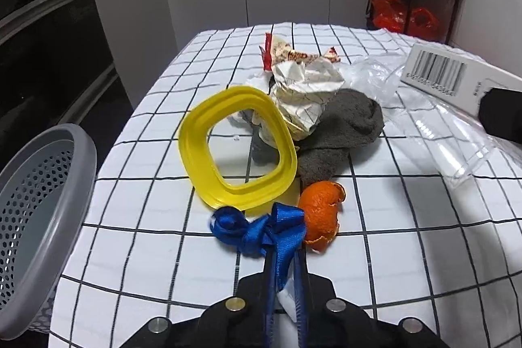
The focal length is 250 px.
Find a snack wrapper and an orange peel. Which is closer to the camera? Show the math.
Snack wrapper: at (297, 54), depth: about 21.7 cm
Orange peel: at (321, 210), depth: about 13.5 cm
Comparison: 13.5 < 21.7
Closer: orange peel
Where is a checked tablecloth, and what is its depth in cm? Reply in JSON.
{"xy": [406, 287], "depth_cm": 12.8}
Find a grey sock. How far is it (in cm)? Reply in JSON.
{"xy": [341, 133], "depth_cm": 16.5}
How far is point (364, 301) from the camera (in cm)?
12.5
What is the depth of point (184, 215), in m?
0.161
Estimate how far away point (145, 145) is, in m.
0.206
